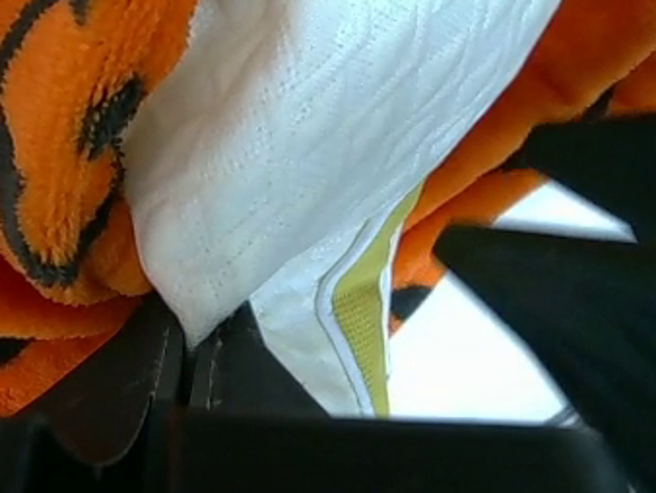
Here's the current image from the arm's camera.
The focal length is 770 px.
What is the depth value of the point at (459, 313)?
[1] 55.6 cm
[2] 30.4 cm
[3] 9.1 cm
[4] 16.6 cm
2

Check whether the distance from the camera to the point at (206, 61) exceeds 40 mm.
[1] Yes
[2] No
1

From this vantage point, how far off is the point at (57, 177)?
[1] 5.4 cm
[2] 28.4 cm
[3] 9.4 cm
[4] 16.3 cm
3

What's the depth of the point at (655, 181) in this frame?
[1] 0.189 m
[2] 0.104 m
1

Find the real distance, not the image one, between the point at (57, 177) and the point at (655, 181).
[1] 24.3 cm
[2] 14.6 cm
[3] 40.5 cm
2

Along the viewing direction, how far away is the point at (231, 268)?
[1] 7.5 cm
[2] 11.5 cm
2

